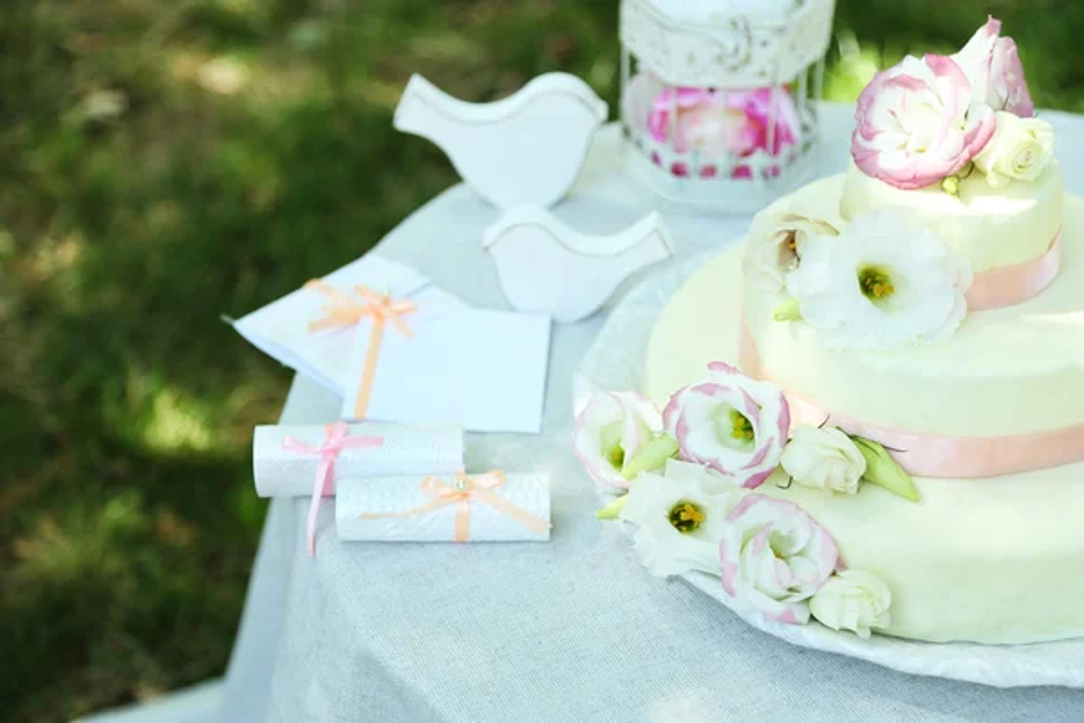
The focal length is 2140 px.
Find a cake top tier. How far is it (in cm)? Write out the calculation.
Pixel: (960, 154)
Opposite edges: (893, 67), (1048, 261)
Apparent span = √((1048 − 893)² + (261 − 67)²) = 248 px
Real span ≈ 12.5 cm
Distance = focal length × real span / apparent span = 2140 × 12.5 / 248 = 107.9 cm
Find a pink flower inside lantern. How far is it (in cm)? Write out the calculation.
Pixel: (723, 127)
Opposite edges: (647, 129), (801, 123)
Apparent span = √((801 − 647)² + (129 − 123)²) = 154 px
Real span ≈ 10.1 cm
Distance = focal length × real span / apparent span = 2140 × 10.1 / 154 = 140.4 cm
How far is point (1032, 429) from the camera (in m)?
1.068
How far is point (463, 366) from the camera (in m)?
1.286
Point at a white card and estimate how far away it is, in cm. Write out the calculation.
Pixel: (311, 308)
Opposite edges: (262, 351), (416, 270)
Apparent span = √((416 − 262)² + (351 − 270)²) = 174 px
Real span ≈ 10.6 cm
Distance = focal length × real span / apparent span = 2140 × 10.6 / 174 = 130.4 cm
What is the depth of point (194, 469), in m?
1.824
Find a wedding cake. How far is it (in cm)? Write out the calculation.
Pixel: (878, 382)
Opposite edges: (775, 620), (1014, 46)
Apparent span = √((1014 − 775)² + (620 − 46)²) = 622 px
Real span ≈ 31.1 cm
Distance = focal length × real span / apparent span = 2140 × 31.1 / 622 = 107.0 cm
